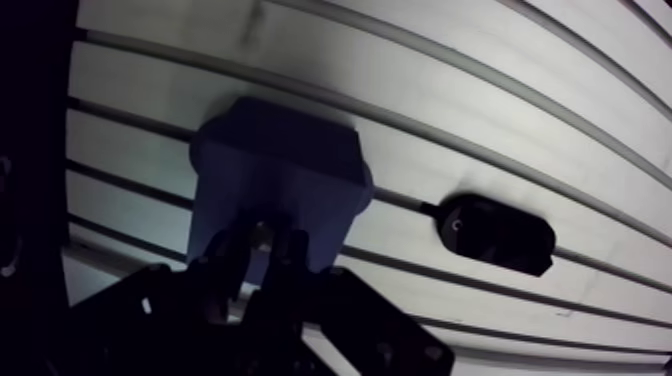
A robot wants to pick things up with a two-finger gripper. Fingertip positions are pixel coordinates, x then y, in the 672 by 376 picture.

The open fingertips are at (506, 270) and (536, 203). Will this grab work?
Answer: Yes

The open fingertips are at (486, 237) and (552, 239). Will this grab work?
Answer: No

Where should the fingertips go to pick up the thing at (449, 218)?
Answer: [[493, 271], [509, 198]]

